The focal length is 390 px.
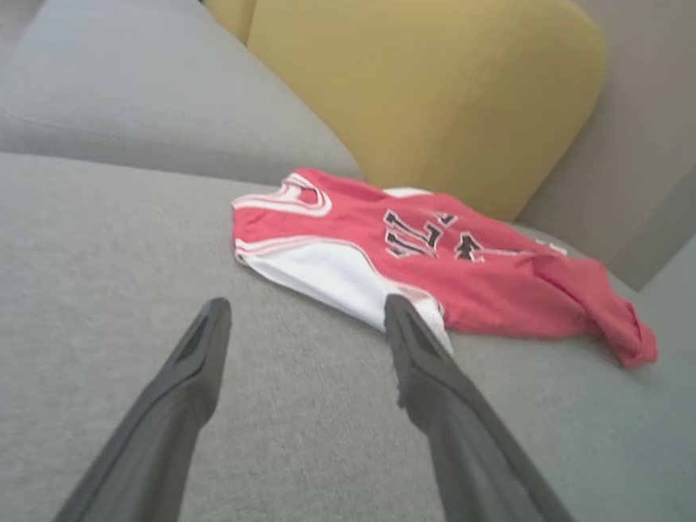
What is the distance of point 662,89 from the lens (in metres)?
0.673

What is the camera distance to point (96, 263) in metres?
0.209

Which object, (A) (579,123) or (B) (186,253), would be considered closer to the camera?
(B) (186,253)

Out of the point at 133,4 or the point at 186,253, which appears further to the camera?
the point at 133,4

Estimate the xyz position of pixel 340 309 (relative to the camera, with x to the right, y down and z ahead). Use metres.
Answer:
(-0.005, 0.031, 0.250)

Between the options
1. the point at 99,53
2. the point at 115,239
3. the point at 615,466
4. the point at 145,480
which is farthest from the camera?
the point at 99,53

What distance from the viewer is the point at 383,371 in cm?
23.1

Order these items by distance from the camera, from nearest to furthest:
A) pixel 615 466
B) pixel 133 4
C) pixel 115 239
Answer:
pixel 115 239 < pixel 615 466 < pixel 133 4

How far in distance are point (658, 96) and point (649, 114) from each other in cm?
3.0

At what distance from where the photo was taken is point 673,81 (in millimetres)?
661

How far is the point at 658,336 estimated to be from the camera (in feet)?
1.522

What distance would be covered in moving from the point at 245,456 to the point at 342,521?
4.8 cm

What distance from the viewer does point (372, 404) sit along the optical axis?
209 millimetres

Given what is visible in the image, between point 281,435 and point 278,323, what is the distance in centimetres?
7.0

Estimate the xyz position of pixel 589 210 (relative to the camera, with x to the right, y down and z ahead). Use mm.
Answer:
(440, -92, 759)

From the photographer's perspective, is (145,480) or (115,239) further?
(115,239)

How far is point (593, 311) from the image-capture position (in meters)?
0.339

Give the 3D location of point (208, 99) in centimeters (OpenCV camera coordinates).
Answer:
(-21.2, -24.6, 57.9)

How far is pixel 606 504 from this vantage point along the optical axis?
225 millimetres

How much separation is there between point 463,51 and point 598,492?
57.5cm

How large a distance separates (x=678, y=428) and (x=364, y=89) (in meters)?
0.692

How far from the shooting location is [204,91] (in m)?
0.595

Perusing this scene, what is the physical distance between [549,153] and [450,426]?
30.57 inches
